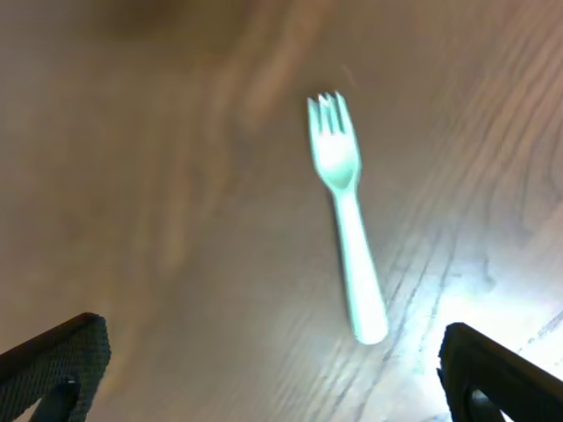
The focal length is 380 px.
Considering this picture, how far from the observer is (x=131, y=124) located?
0.238 m

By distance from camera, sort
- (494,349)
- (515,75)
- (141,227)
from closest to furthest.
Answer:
(494,349) → (515,75) → (141,227)

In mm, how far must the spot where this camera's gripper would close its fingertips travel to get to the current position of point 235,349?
184

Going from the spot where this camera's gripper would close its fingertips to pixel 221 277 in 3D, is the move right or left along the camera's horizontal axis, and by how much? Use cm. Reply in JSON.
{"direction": "left", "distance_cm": 3.8}

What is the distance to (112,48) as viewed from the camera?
0.754ft

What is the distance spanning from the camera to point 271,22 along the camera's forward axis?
0.221 m

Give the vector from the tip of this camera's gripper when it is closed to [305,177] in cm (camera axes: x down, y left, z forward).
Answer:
(-5.5, -1.8, 14.3)

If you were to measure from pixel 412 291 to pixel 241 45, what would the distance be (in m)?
0.187

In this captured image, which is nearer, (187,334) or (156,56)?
(156,56)

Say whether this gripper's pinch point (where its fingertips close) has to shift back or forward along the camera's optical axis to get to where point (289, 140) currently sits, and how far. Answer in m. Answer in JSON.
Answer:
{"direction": "forward", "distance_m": 0.139}

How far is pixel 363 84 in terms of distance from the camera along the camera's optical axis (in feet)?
0.736

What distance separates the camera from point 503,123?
0.223 metres

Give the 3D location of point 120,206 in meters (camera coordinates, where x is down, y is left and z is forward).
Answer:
(-0.003, 0.107, 0.250)

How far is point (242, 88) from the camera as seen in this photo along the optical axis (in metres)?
0.229

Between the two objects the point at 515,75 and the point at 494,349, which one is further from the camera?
the point at 515,75

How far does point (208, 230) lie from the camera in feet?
0.817

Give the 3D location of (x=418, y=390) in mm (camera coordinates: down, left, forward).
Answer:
(123, -93, 262)

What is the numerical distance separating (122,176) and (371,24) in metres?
0.179

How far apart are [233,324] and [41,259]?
0.143 m

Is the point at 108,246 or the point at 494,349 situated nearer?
the point at 494,349

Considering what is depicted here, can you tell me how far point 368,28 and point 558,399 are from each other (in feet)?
0.679

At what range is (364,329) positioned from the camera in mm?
252

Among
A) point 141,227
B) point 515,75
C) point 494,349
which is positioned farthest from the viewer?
point 141,227

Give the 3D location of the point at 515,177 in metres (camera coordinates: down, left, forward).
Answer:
(-0.020, -0.139, 0.229)

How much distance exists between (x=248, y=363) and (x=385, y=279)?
0.112 m

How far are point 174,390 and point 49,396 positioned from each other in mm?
219

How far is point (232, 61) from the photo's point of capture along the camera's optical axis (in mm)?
227
